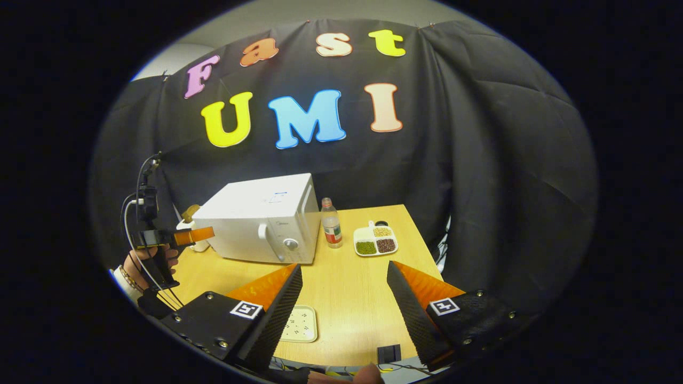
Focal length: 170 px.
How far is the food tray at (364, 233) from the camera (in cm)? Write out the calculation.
Physical size ≈ 15.6 cm
Edges: (353, 241), (394, 235)
Apparent size = √((394 − 353)² + (241 − 235)²) = 41 px
Distance = focal length × physical size ÷ apparent size = 170 × 15.6 ÷ 41 = 64.7 cm
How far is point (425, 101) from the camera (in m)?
0.654
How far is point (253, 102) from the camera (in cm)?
62.8
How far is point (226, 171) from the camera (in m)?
0.756
